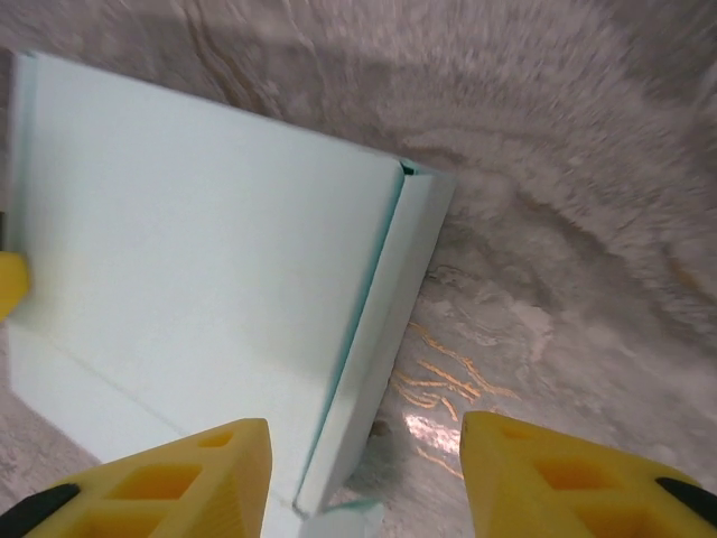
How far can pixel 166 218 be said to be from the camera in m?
0.135

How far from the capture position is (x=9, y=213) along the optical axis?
16.7 cm

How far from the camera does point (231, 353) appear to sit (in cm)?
12.9

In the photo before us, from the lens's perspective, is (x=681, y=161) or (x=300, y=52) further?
(x=300, y=52)

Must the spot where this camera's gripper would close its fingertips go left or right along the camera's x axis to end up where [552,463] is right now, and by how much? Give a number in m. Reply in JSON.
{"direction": "right", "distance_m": 0.030}

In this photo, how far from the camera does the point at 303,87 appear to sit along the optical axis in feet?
0.513

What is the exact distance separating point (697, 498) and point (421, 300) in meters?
0.094

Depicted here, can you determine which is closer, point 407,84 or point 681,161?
point 681,161

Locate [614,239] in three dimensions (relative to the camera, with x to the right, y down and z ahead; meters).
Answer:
(0.072, -0.009, 0.122)

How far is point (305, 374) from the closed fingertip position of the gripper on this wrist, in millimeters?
32

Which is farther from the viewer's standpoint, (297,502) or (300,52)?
(300,52)

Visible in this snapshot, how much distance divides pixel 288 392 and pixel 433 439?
0.059 m

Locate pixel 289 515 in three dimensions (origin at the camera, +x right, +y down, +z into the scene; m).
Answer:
(-0.021, 0.072, 0.128)

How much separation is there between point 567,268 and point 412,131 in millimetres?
64

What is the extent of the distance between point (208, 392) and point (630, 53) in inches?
6.07

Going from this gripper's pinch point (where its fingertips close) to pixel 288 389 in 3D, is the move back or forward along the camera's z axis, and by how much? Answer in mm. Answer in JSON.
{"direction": "forward", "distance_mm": 29}

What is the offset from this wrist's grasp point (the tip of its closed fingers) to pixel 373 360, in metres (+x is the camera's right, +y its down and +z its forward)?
(0.003, -0.010, 0.030)

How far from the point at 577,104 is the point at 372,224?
0.070m

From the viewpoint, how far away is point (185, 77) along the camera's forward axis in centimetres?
17.7

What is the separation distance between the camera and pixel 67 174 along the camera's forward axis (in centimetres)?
15.1

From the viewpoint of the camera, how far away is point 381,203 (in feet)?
0.350

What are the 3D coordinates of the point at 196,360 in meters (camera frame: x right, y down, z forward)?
(-0.051, 0.028, 0.135)

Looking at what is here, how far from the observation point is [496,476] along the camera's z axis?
0.234 ft

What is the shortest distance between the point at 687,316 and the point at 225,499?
0.123m

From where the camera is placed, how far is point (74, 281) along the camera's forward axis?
155mm
